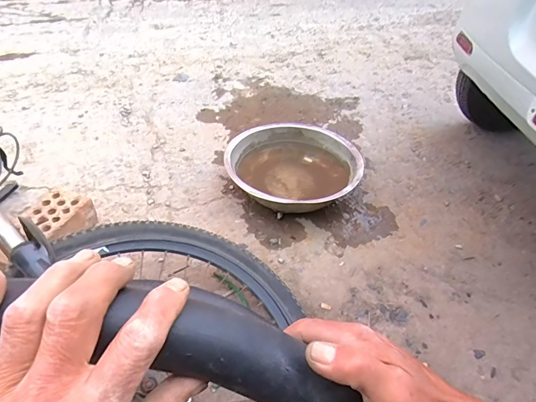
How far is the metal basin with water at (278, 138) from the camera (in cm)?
108.3
